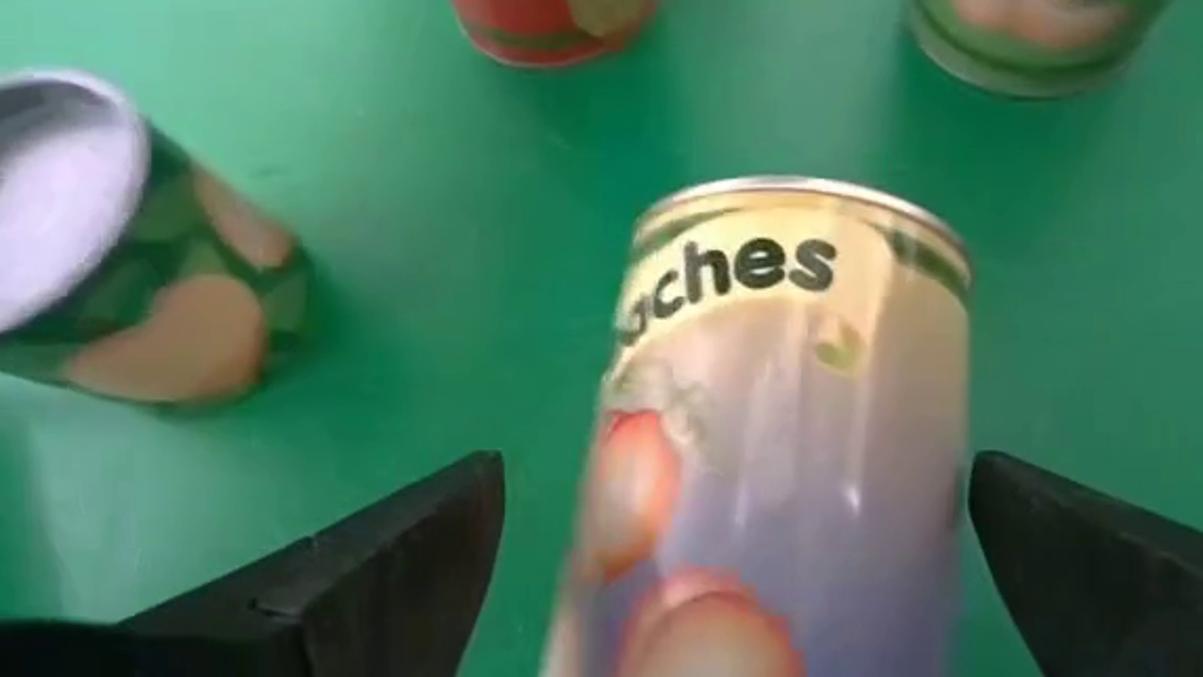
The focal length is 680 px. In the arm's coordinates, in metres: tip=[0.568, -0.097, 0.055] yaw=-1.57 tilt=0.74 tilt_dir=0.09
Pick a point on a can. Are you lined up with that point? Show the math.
Can: pixel (779, 505)
Where the gripper would land if it went straight down: (742, 479)
Offset right in the image ~ 0.005 m
Offset up in the image ~ -0.007 m
Image right, in the arm's axes = (cos(yaw), sin(yaw)) = (cos(-1.57), sin(-1.57)) = (0.001, -1.000)
Image up, in the arm's axes = (-sin(yaw), cos(yaw)) = (1.000, 0.001)
Move = offset right * image right + offset up * image up = 0.005 * (0.001, -1.000) + (-0.007) * (1.000, 0.001) = (-0.007, -0.005) m
New position = tip + move = (0.568, -0.097) + (-0.007, -0.005) = (0.561, -0.102) m
Length of the move = sqrt((-0.007)**2 + (-0.005)**2) = 0.009 m
Lined up (within 0.02 m)? 0.009 < 0.02, so yes
